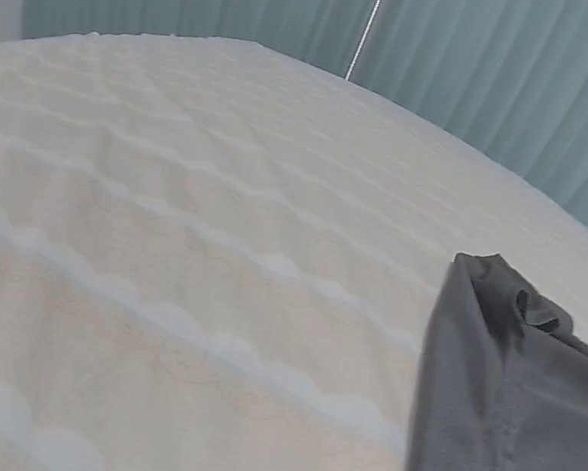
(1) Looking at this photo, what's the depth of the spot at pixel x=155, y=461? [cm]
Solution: 10.3
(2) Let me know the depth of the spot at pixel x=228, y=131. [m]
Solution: 0.390
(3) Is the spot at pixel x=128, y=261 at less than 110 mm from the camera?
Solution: No
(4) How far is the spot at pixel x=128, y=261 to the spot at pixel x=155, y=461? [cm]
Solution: 10.2
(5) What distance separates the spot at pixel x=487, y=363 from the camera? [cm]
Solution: 22.1
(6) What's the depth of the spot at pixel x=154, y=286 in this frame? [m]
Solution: 0.171
